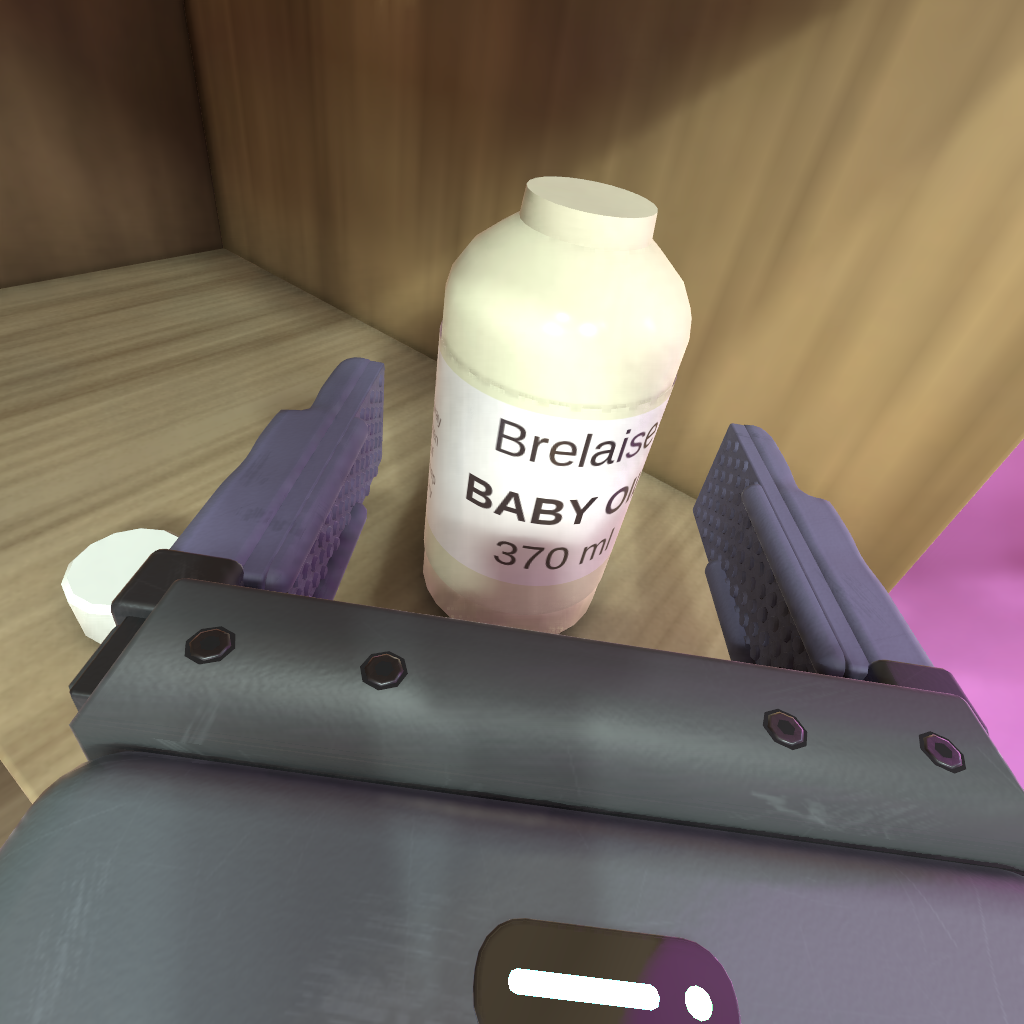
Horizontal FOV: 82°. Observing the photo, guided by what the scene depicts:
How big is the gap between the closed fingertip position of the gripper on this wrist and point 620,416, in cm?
1.9

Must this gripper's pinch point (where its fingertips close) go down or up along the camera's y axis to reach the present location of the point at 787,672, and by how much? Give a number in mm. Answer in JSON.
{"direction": "down", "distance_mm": 37}

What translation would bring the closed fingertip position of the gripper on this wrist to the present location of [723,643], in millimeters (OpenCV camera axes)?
(69, 67, 68)

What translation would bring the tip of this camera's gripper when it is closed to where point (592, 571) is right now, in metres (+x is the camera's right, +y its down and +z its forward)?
(0.016, 0.038, 0.039)

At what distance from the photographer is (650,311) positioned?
13.5 cm

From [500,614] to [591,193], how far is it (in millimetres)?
123

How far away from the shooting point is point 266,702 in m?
0.056

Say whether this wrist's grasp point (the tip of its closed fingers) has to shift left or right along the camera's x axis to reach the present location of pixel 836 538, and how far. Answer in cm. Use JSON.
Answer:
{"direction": "right", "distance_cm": 5.2}

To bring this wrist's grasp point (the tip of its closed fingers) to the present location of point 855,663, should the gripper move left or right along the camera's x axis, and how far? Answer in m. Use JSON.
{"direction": "right", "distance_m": 0.041}

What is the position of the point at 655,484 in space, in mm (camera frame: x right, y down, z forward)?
(70, -13, 289)

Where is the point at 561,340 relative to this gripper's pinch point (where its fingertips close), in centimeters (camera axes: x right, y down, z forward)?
(0.1, -2.0, -2.1)

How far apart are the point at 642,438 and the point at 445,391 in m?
0.054

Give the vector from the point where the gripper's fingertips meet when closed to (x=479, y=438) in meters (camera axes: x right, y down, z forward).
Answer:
(-0.018, -0.001, 0.001)

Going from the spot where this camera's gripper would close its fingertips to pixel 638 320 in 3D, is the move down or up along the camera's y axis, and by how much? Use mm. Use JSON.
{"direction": "up", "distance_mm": 25}

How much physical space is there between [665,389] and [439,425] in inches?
2.46

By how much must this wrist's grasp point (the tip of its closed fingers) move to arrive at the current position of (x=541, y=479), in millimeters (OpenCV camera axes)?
(-2, 10, 2)

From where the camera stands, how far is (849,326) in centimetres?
21.4

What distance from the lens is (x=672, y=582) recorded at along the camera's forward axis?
24.0 cm

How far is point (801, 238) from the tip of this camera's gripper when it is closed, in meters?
0.135

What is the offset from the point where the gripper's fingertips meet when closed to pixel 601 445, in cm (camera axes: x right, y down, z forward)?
(1.3, 0.1, -0.3)
